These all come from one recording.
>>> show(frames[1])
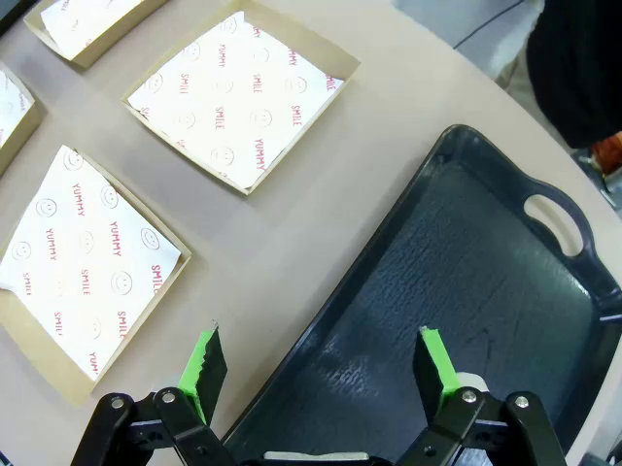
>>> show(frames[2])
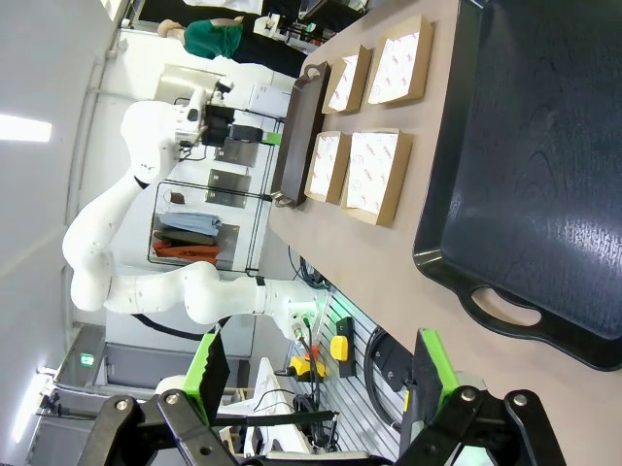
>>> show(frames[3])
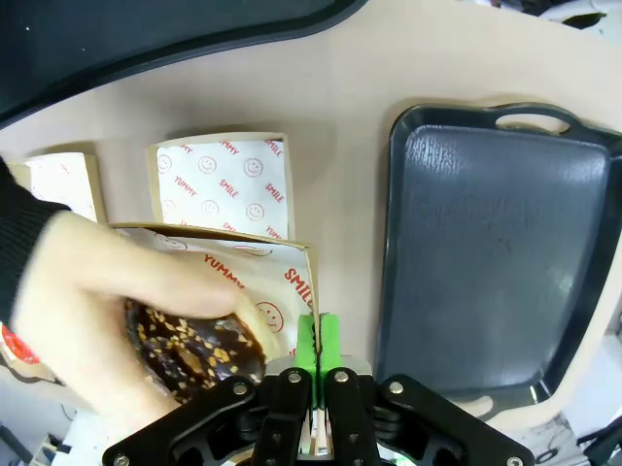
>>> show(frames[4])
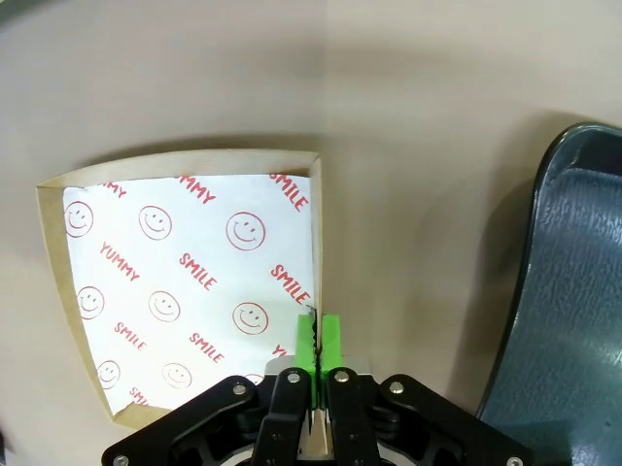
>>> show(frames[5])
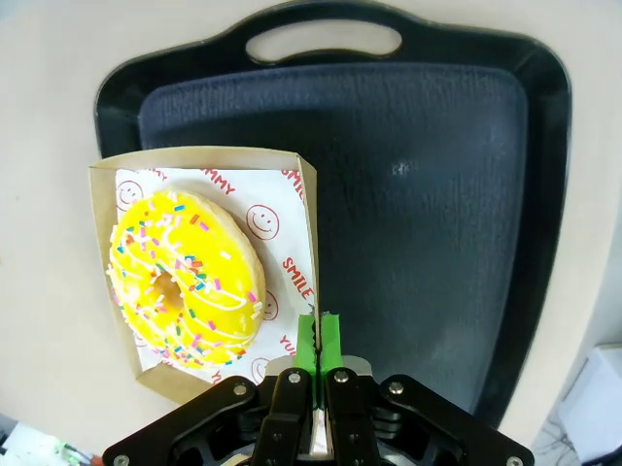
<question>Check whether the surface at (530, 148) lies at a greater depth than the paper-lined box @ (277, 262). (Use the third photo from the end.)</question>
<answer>yes</answer>
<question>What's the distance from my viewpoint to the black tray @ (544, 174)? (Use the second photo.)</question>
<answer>27.5 cm</answer>
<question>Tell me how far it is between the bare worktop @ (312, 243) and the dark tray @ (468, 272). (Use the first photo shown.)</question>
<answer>12.7 cm</answer>
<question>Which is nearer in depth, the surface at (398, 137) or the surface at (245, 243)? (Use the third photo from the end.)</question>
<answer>the surface at (245, 243)</answer>
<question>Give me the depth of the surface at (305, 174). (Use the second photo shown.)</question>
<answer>85.4 cm</answer>
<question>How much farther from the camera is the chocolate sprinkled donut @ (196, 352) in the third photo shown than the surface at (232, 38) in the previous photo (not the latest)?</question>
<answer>2.0 cm</answer>
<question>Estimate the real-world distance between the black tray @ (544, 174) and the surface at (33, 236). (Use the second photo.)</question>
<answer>362.3 cm</answer>
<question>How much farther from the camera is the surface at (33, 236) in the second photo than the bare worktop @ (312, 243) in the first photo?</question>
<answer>228.0 cm</answer>
